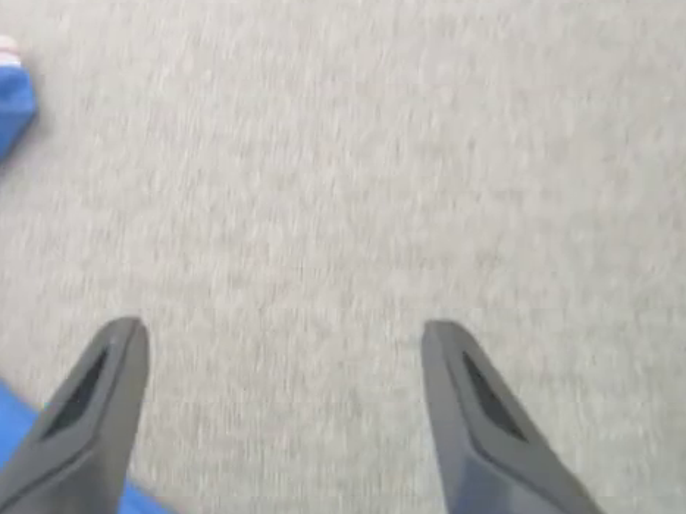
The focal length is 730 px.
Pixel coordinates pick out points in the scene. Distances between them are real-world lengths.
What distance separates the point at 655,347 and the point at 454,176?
0.234 feet

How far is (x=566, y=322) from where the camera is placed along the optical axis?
18.3cm

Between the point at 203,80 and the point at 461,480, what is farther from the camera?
the point at 203,80

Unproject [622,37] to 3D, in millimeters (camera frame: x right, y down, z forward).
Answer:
(88, -69, 233)

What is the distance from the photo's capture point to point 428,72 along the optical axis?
24.0cm

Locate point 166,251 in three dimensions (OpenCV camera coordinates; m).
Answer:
(-0.054, -0.001, 0.219)

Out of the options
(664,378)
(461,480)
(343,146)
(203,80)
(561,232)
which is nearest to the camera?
(461,480)

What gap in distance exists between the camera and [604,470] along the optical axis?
0.16 metres

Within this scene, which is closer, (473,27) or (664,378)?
(664,378)

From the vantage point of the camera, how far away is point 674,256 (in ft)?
0.61

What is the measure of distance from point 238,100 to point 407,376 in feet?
0.40

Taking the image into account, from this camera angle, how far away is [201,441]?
18.4cm

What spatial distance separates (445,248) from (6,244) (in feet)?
0.47

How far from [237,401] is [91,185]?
10.0 centimetres

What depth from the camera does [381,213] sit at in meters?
0.21

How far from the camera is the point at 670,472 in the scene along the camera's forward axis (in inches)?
6.33

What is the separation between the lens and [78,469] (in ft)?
0.26

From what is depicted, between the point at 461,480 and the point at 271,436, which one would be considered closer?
the point at 461,480

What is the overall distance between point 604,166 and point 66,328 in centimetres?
16.2

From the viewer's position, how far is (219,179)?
23.1 centimetres

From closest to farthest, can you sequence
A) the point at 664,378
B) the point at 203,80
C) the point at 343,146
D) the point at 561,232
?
1. the point at 664,378
2. the point at 561,232
3. the point at 343,146
4. the point at 203,80

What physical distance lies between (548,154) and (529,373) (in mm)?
68

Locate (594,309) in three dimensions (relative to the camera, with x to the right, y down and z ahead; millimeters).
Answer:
(62, 13, 184)
